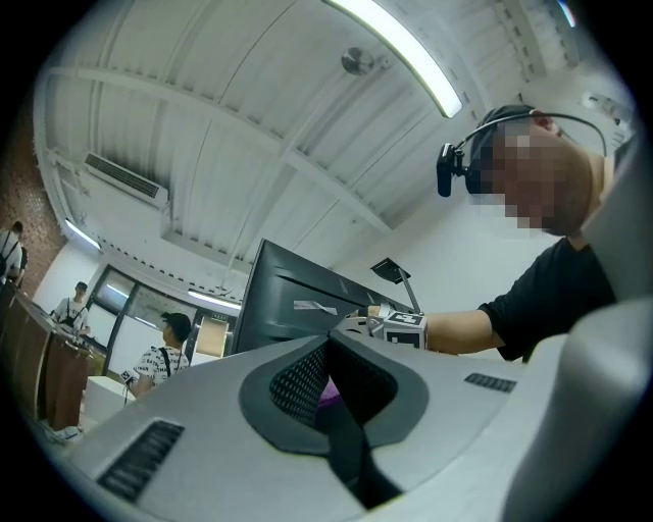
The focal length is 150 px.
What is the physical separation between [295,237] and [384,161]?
4.201 feet

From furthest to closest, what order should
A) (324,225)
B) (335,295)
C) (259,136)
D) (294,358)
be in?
(324,225) → (259,136) → (335,295) → (294,358)

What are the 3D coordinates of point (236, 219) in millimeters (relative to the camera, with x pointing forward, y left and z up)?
(1597, 1035, 455)

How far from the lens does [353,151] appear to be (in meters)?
1.178

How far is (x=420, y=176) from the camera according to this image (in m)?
1.352

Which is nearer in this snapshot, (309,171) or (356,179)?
(309,171)

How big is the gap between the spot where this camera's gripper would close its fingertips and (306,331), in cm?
20.7

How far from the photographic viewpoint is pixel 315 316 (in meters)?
0.330

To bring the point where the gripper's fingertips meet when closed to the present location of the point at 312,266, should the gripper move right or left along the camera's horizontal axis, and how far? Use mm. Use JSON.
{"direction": "left", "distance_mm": 48}

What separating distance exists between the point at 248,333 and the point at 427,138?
183.0 cm

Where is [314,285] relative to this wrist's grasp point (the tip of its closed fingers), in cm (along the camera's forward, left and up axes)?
(27.3, 3.7, -1.4)

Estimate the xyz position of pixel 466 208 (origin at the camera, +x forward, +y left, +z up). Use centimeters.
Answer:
(104.6, -123.7, 44.9)

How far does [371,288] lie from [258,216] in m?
1.484

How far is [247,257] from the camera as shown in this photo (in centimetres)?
207.1

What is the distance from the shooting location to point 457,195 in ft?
3.722

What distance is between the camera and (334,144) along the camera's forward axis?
1125 millimetres

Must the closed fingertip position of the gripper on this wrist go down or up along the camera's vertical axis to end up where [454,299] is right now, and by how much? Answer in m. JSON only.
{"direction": "down", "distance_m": 0.254}

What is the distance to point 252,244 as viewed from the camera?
1.893 m

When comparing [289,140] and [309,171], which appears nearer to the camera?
[289,140]

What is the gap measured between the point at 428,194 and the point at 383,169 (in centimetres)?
57.9

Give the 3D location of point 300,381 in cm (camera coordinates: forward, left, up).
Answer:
(7.2, 1.4, -6.8)

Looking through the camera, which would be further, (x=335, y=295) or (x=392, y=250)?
(x=392, y=250)

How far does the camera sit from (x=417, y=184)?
1410 mm

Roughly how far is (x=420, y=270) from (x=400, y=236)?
1.514ft

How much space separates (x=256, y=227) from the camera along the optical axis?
1.709 m

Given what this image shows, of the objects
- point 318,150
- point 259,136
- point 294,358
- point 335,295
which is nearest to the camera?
point 294,358

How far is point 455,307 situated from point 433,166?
1.362 m
